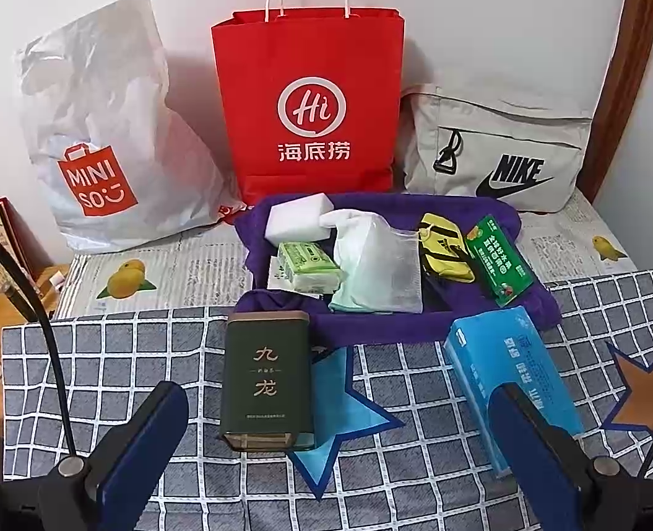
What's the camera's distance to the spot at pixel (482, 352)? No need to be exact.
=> around 0.33 metres
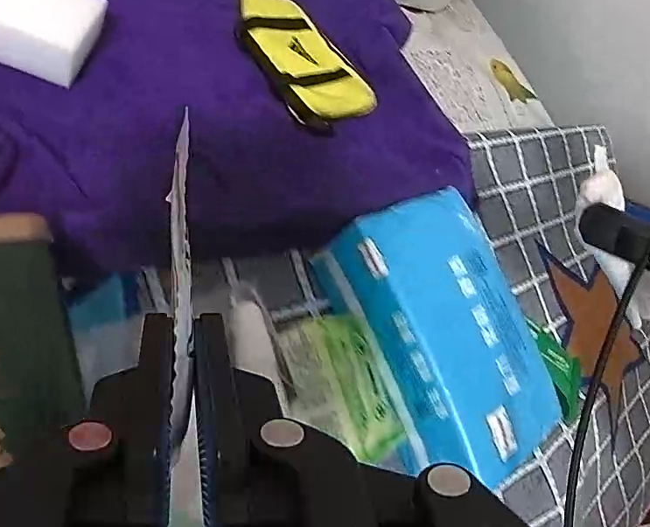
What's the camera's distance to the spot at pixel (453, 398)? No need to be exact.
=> around 0.25 metres
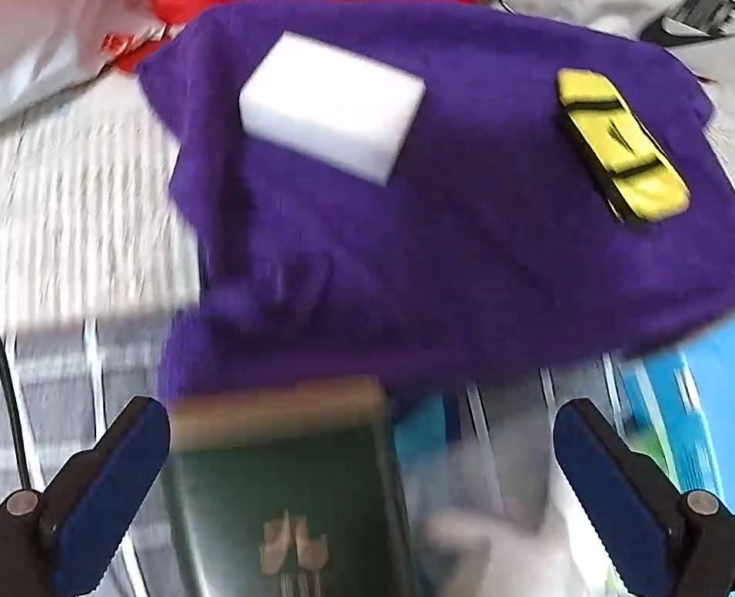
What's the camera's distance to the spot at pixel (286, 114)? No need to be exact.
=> around 0.21 metres
